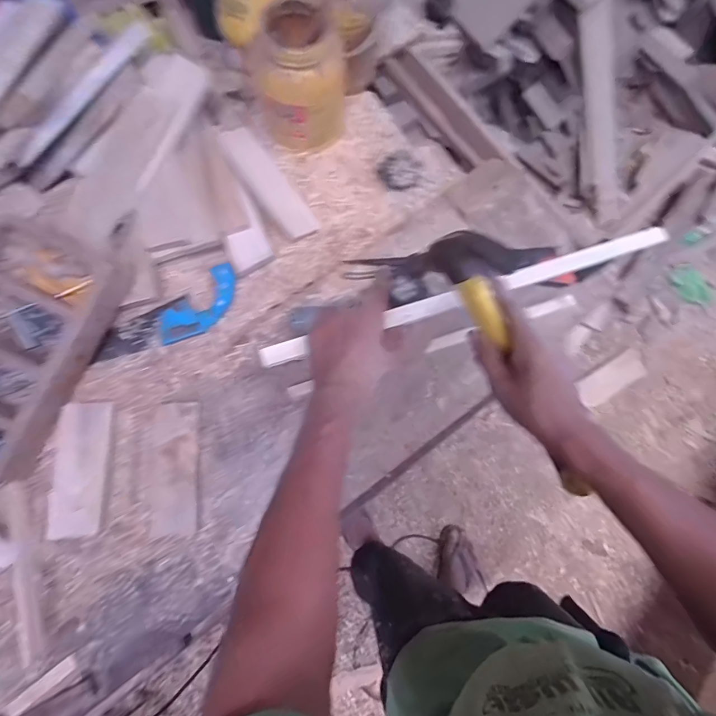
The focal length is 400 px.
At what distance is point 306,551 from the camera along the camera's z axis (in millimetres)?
298

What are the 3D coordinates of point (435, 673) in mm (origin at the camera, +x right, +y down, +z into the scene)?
(101, 412, 523)

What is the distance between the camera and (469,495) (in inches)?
54.99

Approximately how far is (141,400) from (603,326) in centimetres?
148.6

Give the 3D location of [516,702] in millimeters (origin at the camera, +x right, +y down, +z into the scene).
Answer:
(125, 273, 318)

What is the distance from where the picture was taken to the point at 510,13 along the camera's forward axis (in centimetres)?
111.1

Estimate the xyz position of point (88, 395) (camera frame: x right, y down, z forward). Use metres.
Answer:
(-0.447, 0.062, 0.664)

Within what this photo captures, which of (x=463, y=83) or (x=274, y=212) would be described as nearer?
(x=274, y=212)

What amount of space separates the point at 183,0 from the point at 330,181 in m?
0.48

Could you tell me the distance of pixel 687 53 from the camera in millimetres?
1310

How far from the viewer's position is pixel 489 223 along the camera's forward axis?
784mm

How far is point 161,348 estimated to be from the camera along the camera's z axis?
710 mm

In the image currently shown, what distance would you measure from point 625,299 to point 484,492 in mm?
858

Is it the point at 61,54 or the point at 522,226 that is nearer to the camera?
the point at 61,54

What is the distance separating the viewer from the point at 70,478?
24.95 inches

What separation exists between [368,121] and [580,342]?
1075 mm

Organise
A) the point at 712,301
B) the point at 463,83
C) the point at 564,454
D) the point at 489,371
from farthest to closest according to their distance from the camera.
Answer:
the point at 712,301 → the point at 463,83 → the point at 489,371 → the point at 564,454

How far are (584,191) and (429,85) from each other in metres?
0.90

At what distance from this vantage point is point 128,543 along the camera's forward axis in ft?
2.01

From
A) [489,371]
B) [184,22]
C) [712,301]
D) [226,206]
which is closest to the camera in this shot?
[489,371]

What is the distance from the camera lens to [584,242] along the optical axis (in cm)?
151.5

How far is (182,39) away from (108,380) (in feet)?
2.25
